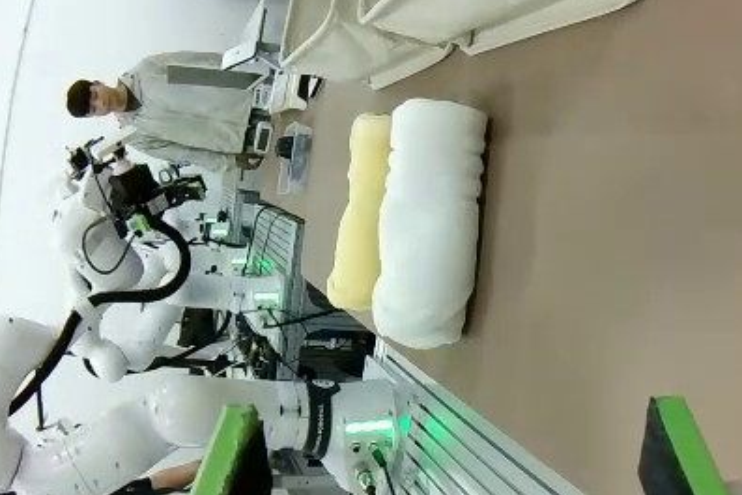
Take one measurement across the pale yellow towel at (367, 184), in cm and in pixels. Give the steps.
Physical size ≈ 20.8 cm
Opposite edges: (348, 309), (379, 114)
Size in the image = √((379 - 348)² + (309 - 114)²) = 197 px
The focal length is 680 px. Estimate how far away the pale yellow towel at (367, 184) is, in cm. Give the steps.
Depth = focal length · physical size / size in the image = 680 · 20.8 / 197 = 71.8 cm
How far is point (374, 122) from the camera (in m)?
0.702
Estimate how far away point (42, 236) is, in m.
4.350
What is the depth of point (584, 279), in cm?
44.6
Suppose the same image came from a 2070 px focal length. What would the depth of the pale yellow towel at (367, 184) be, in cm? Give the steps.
Depth = focal length · physical size / size in the image = 2070 · 20.8 / 197 = 218.6 cm
